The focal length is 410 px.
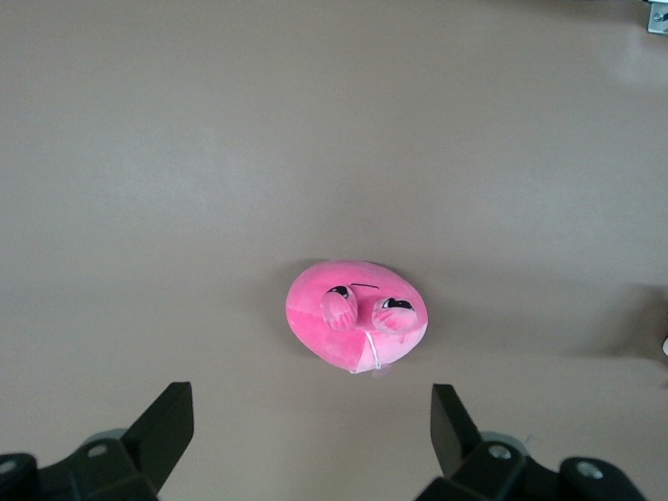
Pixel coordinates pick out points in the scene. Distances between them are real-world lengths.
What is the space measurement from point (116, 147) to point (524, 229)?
0.634 meters

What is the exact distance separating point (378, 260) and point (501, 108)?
0.295 metres

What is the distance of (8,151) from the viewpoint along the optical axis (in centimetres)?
60.3

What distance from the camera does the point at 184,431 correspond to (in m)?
0.146

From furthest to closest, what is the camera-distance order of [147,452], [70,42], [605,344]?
[605,344] → [70,42] → [147,452]

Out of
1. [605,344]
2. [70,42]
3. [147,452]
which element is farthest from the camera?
[605,344]

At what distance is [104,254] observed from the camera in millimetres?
620

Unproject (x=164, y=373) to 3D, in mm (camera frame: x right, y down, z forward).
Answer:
(-275, 188, 639)

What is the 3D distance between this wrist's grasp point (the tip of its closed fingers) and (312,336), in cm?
36.5

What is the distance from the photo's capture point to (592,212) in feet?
2.041

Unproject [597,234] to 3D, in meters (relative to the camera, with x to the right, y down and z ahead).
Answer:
(0.406, -0.032, 0.626)

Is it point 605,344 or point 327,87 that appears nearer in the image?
point 327,87

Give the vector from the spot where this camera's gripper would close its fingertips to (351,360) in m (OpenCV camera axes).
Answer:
(0.028, 0.071, 0.347)

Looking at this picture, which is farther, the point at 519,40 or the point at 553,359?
the point at 553,359

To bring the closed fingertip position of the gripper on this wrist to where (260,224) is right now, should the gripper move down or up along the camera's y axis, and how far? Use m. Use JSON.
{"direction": "up", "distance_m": 0.108}

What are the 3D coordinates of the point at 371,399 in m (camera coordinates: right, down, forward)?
(0.054, 0.231, 0.647)

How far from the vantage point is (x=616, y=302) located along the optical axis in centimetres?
63.6

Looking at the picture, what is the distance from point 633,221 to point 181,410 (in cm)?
71.4

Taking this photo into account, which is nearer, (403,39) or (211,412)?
(403,39)

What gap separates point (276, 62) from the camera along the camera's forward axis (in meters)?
0.596

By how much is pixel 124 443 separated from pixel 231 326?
1.748 feet

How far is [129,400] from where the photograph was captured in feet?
2.109

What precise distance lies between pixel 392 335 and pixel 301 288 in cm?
13.6

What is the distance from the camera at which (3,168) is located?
1.985ft

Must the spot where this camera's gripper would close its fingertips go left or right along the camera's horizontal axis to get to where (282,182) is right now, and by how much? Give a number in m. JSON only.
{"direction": "left", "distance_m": 0.073}

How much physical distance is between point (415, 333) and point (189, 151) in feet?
1.381

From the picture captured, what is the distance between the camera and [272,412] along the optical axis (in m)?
0.648
